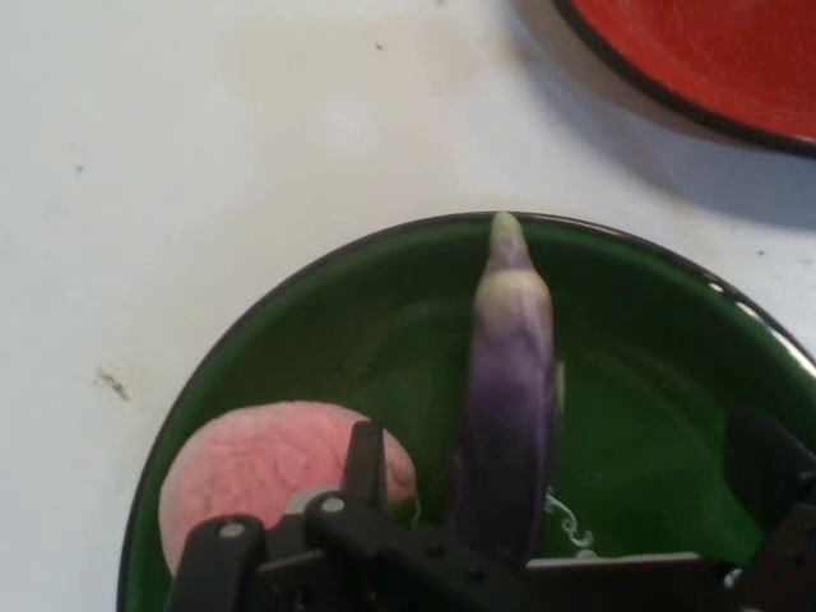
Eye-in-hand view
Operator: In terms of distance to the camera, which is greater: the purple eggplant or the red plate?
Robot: The red plate.
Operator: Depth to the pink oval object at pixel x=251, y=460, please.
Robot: Approx. 204 millimetres.
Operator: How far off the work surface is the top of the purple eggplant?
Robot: Approx. 45 millimetres.
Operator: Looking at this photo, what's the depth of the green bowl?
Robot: Approx. 236 millimetres.
